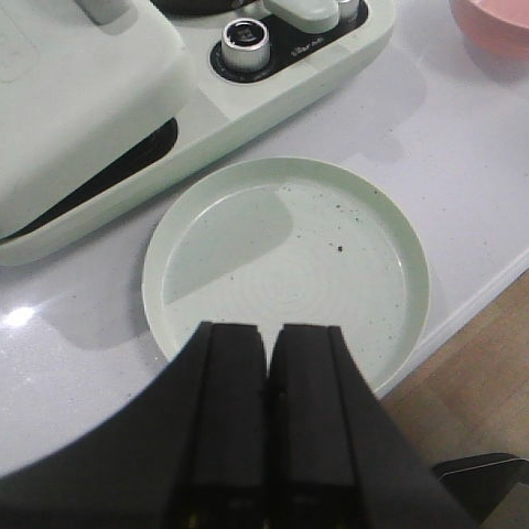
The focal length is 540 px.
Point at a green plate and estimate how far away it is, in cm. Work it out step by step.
Pixel: (276, 241)
Edges: (150, 244), (428, 289)
Size in the image = √((428 − 150)² + (289 − 244)²) = 282 px
Actual size ≈ 18.5 cm
Distance from the camera = focal length × actual size / size in the image = 540 × 18.5 / 282 = 35.4 cm
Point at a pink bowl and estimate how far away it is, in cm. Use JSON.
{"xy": [510, 28], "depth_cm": 43.3}
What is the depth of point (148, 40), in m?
0.299
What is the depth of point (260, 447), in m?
0.078
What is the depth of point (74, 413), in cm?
32.6
